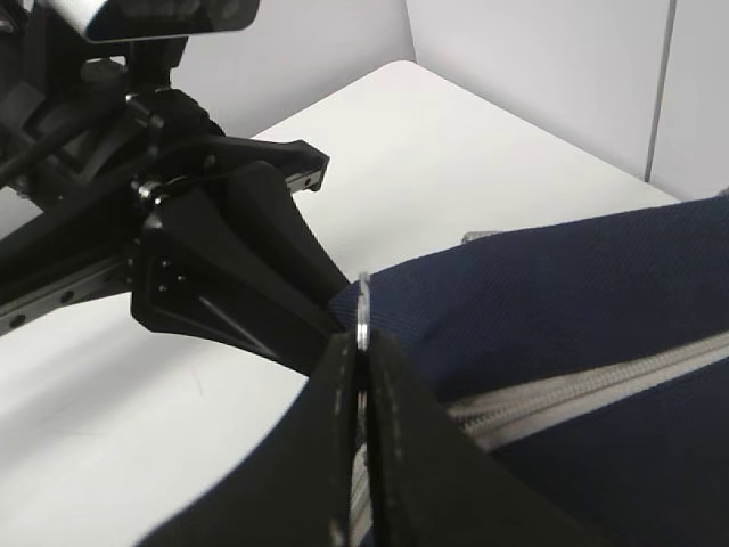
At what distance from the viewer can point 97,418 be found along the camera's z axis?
0.487 metres

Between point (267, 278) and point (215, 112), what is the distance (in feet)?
2.019

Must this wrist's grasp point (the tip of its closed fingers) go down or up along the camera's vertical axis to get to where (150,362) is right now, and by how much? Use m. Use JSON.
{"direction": "down", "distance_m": 0.076}

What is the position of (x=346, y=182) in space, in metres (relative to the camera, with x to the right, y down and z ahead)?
(-0.023, -0.079, 0.629)

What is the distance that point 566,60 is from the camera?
534mm

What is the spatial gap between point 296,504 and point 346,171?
0.595 m

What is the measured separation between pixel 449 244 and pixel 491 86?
0.254 metres

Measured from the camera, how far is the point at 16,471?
0.470m

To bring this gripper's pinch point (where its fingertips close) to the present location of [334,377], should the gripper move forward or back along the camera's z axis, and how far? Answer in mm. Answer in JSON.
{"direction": "back", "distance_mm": 26}

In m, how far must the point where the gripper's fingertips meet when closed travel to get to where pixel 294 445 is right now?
0.045

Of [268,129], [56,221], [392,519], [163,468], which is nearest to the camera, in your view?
[392,519]

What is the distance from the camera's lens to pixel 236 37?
27.46 inches

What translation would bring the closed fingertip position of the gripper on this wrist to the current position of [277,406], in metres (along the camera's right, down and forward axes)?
(-0.070, 0.096, 0.324)

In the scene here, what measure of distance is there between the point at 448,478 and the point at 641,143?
505 millimetres

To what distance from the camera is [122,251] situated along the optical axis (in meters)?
0.200

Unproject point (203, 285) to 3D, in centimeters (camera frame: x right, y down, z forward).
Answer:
(-5.6, 1.1, 19.3)

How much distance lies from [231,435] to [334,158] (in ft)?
1.153

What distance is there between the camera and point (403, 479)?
0.068m

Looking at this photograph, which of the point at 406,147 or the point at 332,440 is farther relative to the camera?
the point at 406,147

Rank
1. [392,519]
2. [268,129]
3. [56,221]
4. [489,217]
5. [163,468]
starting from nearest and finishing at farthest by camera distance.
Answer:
[392,519]
[56,221]
[163,468]
[489,217]
[268,129]

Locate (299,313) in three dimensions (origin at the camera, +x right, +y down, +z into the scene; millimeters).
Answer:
(-22, 20, 181)

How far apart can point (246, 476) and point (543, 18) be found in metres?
0.557

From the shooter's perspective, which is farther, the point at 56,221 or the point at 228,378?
the point at 228,378

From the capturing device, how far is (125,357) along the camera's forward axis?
1.735 feet

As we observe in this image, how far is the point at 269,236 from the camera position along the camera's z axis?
201 millimetres

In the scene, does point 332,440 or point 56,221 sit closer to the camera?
point 332,440

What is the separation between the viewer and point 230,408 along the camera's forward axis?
456mm
